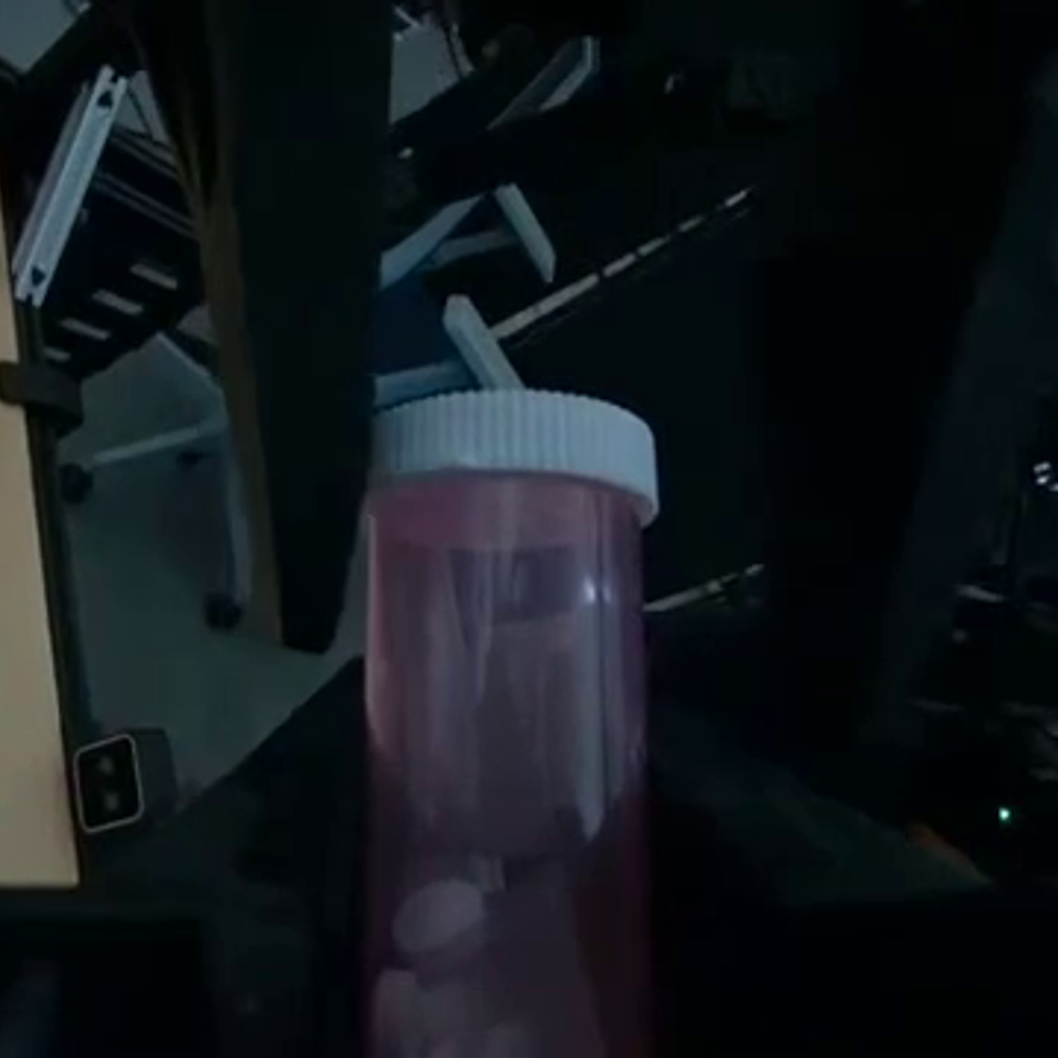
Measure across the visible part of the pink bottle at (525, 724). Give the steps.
Actual span ≈ 2.2 cm
Edges: (367, 723), (640, 725)
Span in pixels = sqrt((640 - 367)^2 + (725 - 723)^2) = 273 px
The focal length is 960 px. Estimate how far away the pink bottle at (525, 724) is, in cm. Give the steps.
Depth = focal length * actual span / span in pixels = 960 * 2.2 / 273 = 7.7 cm
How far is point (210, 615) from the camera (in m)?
1.935
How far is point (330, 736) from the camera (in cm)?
8.3
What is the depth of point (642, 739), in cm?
7.9
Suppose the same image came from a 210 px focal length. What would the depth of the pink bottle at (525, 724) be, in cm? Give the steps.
Depth = focal length * actual span / span in pixels = 210 * 2.2 / 273 = 1.7 cm
